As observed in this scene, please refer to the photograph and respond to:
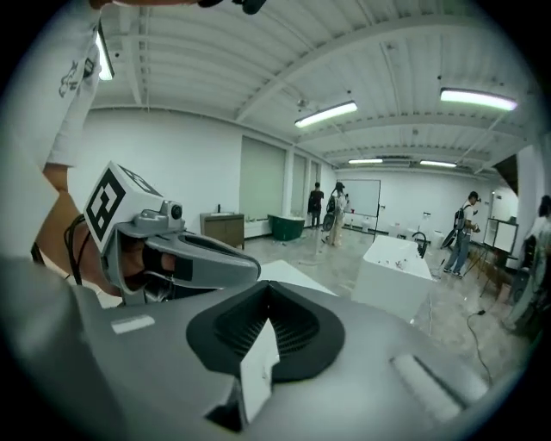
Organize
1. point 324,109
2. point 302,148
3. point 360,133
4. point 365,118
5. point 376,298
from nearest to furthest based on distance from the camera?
point 376,298, point 324,109, point 365,118, point 360,133, point 302,148

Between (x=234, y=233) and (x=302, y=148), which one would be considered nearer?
(x=234, y=233)

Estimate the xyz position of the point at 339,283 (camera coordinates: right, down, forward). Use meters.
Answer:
(1.036, 1.025, 1.790)

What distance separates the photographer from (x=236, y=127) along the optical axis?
2.79 metres

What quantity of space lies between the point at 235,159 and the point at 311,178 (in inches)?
124.35

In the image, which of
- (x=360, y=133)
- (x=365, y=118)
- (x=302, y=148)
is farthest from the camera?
(x=302, y=148)

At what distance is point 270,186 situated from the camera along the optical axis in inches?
155.43

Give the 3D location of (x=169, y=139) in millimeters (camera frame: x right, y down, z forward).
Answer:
(-2084, -1569, 1958)

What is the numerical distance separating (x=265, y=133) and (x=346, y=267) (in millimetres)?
3891

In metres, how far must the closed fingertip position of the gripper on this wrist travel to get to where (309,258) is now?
2.71

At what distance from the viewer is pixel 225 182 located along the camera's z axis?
292.5 cm

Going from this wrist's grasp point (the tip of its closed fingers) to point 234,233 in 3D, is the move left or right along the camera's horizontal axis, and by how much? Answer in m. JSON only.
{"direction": "left", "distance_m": 0.813}

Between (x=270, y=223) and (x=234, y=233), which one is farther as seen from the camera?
(x=270, y=223)

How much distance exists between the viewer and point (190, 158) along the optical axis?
2333 mm

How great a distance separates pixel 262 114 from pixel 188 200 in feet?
8.29

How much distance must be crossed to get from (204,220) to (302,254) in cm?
213.4

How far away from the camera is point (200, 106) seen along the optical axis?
6.321 feet

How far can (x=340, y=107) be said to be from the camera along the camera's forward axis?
5.146 feet

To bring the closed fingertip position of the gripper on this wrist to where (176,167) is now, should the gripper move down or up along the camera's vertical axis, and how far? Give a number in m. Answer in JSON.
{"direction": "up", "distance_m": 1.084}

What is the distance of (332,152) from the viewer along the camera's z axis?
452.3 centimetres

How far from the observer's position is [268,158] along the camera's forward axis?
3.67 m

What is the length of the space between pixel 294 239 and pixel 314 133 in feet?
10.10

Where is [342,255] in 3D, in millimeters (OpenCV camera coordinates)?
(1575, 849, 2728)

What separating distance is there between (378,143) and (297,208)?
3.50 meters

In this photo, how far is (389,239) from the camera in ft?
6.56

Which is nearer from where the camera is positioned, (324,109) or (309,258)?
(324,109)

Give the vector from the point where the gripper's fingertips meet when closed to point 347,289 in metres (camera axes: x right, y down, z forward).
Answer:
(1.108, 1.013, 1.544)
